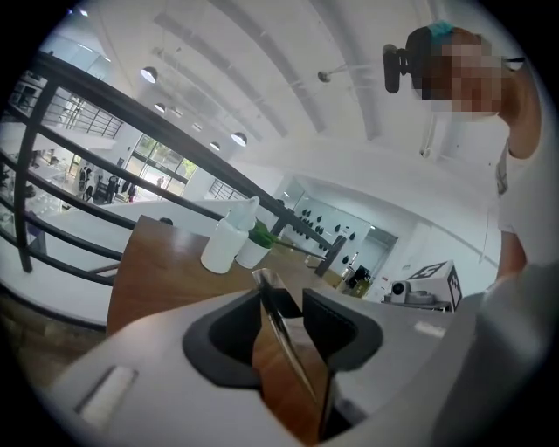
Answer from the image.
**Work out how far the point at (x=256, y=113) is from the camera's viewpoint. (in centimeters) No need to be exact.**
348

**Depth to the point at (x=331, y=119), please. (in centimeters) No need to be exact.**
259

**Looking at this photo, what's the depth of the point at (x=396, y=240) in centimeters? No need to be exact.**
316

